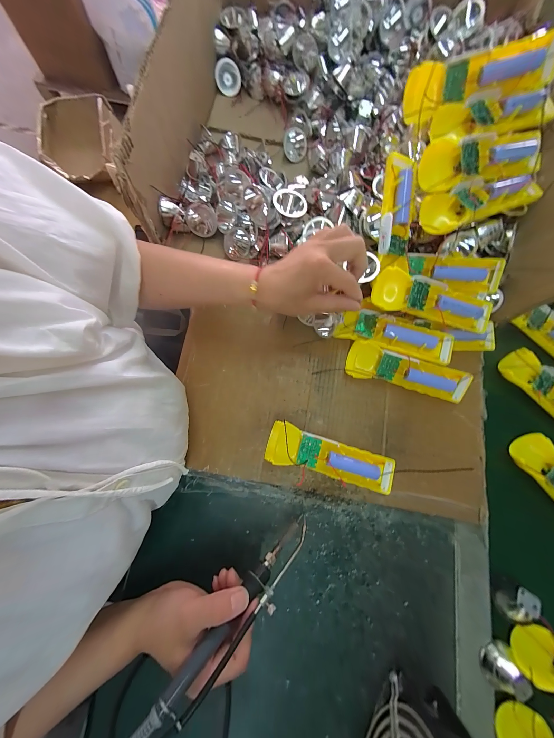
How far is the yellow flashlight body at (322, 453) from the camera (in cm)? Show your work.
Edges: (267, 440), (393, 474)
Real size ≈ 16.6 cm
Size in the image = √((393 - 267)² + (474 - 440)²) = 131 px
Focal length ≈ 240 px
Distance = focal length · real size / size in the image = 240 · 16.6 / 131 = 30.4 cm
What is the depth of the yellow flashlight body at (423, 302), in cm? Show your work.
Edges: (373, 281), (487, 327)
Real size ≈ 15.6 cm
Size in the image = √((487 - 373)² + (327 - 281)²) = 123 px
Distance = focal length · real size / size in the image = 240 · 15.6 / 123 = 30.4 cm
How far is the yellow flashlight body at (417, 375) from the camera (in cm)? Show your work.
Edges: (347, 355), (469, 386)
Real size ≈ 17.2 cm
Size in the image = √((469 - 347)² + (386 - 355)²) = 126 px
Distance = focal length · real size / size in the image = 240 · 17.2 / 126 = 32.8 cm
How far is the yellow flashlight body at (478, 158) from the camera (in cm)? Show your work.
Edges: (416, 167), (539, 154)
Real size ≈ 15.3 cm
Size in the image = √((539 - 416)² + (167 - 154)²) = 124 px
Distance = focal length · real size / size in the image = 240 · 15.3 / 124 = 29.6 cm
